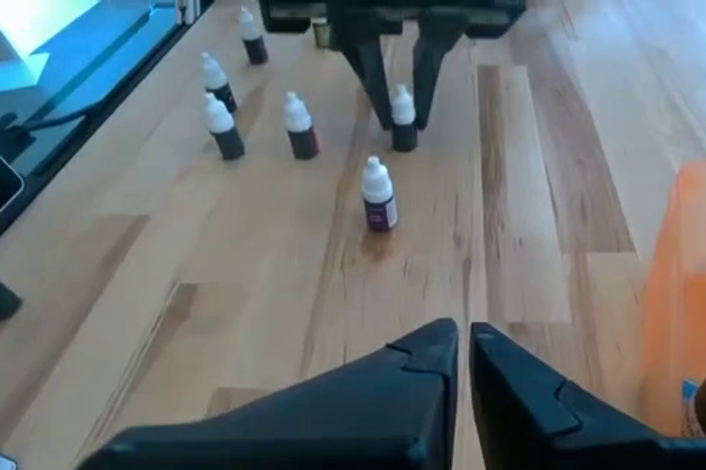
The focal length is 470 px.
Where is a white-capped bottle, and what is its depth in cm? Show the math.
Location: (296, 117)
Opposite edges: (291, 92), (307, 158)
Size in the image = sqrt((307 - 291)^2 + (158 - 92)^2) = 68 px
Actual size: about 4.8 cm
Depth = focal length * actual size / size in the image = 470 * 4.8 / 68 = 33.2 cm
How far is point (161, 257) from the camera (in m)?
0.284
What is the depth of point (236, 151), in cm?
34.6
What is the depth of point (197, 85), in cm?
42.5
